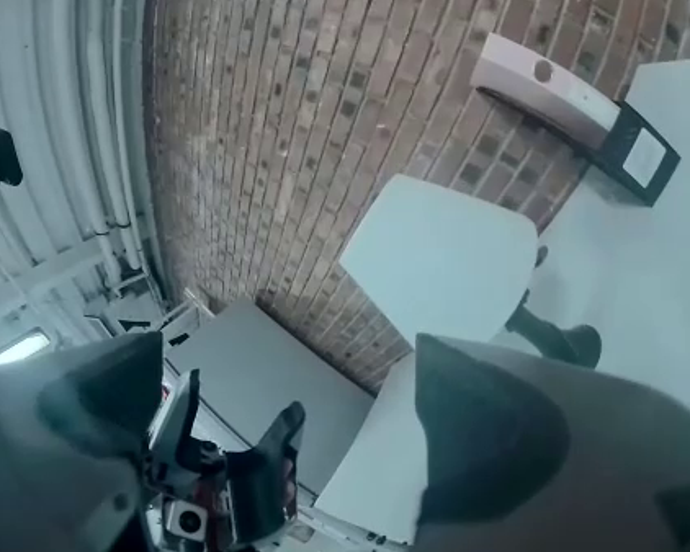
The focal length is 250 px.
Q1. What is the distance between the camera and the spot at pixel (115, 203)?
1: 1.033 m
2: 0.224 m
3: 0.481 m
A1. 1

Q2. Which object has the greater depth, the spot at pixel (362, 38) or the spot at pixel (259, 198)?
1: the spot at pixel (362, 38)
2: the spot at pixel (259, 198)
A2. 2

Q3. The spot at pixel (190, 139) is how far from the camera?
1: 0.833 m
2: 0.429 m
A3. 1

Q4. Give me the range from the camera to the spot at pixel (216, 231).
1: 0.278 m
2: 0.139 m
3: 0.556 m
4: 1.113 m
A4. 4

Q5. Estimate the distance that separates the spot at pixel (362, 38) and the spot at pixel (216, 231).
1: 1.048 m
2: 1.816 m
A5. 1

Q6. What distance separates the spot at pixel (67, 338) from the camera?
1: 0.790 m
2: 0.221 m
3: 1.495 m
4: 0.418 m
A6. 3

Q7. Camera-to-spot at pixel (268, 232) range?
1: 1.863 m
2: 3.670 m
3: 0.946 m
4: 0.480 m
A7. 3

